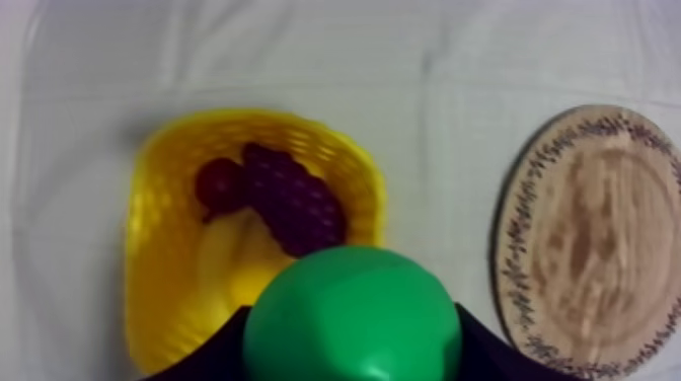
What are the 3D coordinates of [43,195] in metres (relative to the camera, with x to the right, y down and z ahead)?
(-0.376, 0.001, 0.392)

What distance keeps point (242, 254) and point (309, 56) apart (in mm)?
207

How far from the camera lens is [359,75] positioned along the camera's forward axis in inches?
14.74

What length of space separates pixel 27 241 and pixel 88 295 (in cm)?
12.3

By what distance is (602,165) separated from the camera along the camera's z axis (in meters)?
0.355

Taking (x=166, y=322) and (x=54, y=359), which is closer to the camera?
(x=166, y=322)

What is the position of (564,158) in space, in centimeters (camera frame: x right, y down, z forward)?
(23.2, -3.7, 35.7)

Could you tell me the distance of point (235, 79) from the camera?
0.380m

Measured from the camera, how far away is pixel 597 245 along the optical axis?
35.4cm

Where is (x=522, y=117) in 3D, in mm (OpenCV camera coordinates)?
(187, -79, 367)

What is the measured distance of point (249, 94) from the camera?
37.9cm

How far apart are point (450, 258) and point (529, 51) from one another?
0.238 m

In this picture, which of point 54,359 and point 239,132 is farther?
point 54,359

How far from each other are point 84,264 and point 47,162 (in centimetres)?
14.0

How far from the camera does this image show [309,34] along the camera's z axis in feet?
1.239

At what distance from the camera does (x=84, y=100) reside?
0.390m

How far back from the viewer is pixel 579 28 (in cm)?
36.3

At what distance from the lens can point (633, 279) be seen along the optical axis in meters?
0.347

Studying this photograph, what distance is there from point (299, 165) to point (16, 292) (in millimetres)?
436

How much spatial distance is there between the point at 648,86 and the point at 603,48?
0.251ft

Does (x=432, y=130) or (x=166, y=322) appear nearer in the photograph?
(x=166, y=322)
